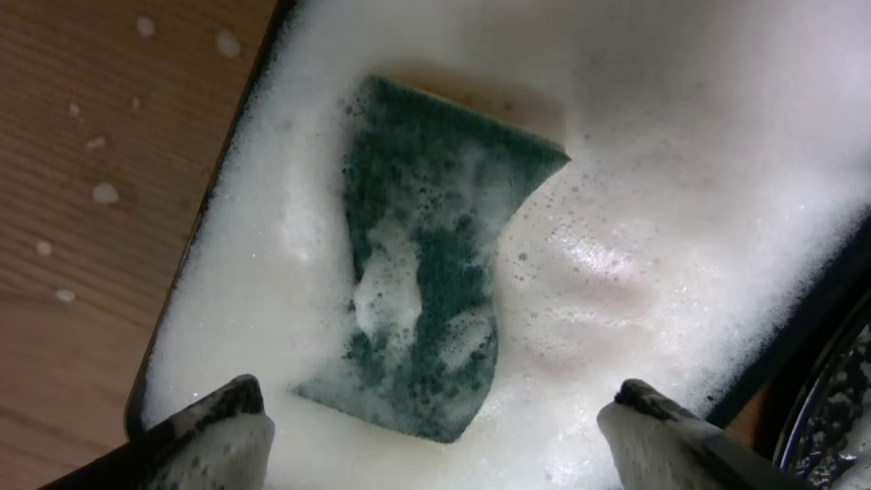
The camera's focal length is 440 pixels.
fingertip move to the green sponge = left: 0.4 cm, up: 0.2 cm, forward: 6.2 cm
